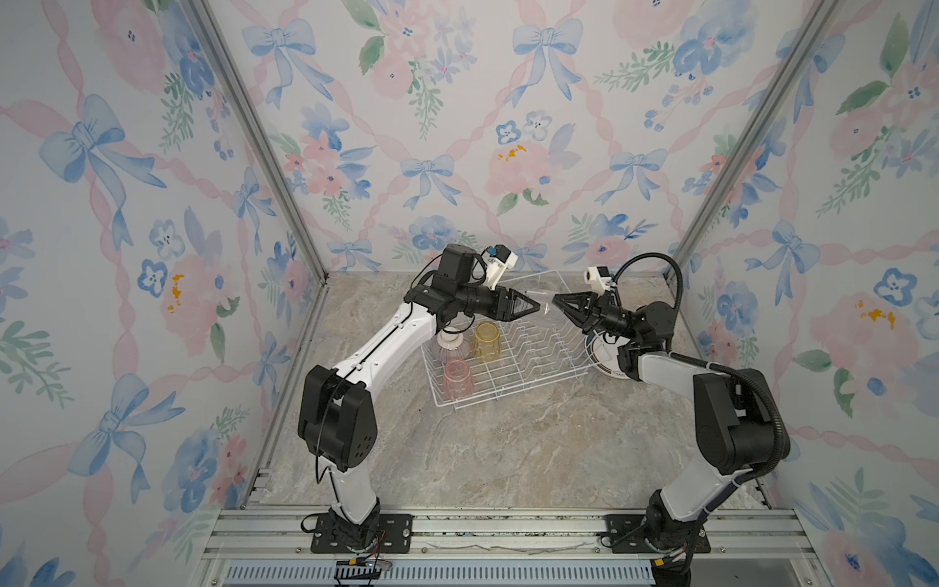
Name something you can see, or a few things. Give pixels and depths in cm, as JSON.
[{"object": "pink glass cup", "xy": [458, 382], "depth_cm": 87.1}, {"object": "clear glass cup", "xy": [580, 410], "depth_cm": 92.5}, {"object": "aluminium front rail", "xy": [448, 549], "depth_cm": 74.2}]
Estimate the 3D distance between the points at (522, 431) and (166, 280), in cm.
78.1
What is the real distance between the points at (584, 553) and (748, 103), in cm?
106.6
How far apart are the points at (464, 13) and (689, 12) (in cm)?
44.9
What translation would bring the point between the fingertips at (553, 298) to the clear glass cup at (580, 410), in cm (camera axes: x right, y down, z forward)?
10.1, 27.9, 15.2
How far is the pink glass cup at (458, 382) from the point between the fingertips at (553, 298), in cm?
30.1
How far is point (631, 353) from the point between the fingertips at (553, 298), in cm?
19.0
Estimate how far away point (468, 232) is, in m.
1.150
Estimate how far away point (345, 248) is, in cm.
118.8
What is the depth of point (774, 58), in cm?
78.1
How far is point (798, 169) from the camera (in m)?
0.792
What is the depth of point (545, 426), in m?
0.905
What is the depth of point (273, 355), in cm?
98.5
